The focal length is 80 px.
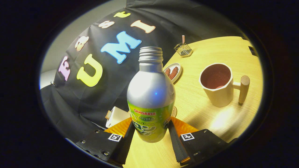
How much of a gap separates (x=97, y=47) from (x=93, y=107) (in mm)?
704

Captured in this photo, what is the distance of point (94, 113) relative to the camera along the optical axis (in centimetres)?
60.0

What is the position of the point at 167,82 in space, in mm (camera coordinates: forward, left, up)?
(83, -17, 5)

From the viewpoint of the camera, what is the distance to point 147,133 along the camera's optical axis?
103mm

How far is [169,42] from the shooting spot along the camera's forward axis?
0.683 metres

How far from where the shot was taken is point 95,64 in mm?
532

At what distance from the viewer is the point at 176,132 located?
0.266ft

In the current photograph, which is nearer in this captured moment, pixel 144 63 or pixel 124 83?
pixel 144 63

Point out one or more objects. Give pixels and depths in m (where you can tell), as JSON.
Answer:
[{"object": "coaster", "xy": [174, 111]}, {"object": "small white carton", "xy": [116, 116], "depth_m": 0.363}, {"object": "bottle", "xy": [150, 98], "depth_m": 0.075}, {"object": "table", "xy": [210, 116], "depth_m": 0.154}]

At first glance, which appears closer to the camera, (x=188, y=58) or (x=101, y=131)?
(x=101, y=131)

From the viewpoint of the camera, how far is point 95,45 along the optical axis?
491 millimetres

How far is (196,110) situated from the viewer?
8.26 inches

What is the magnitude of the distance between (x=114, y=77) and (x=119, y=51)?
0.917 feet

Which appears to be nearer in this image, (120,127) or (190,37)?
(120,127)

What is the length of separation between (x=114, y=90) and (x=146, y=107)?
2.092ft

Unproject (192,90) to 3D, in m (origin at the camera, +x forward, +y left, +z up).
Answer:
(0.274, -0.161, -0.015)

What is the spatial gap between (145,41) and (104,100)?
2.503ft

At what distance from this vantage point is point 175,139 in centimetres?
6.8
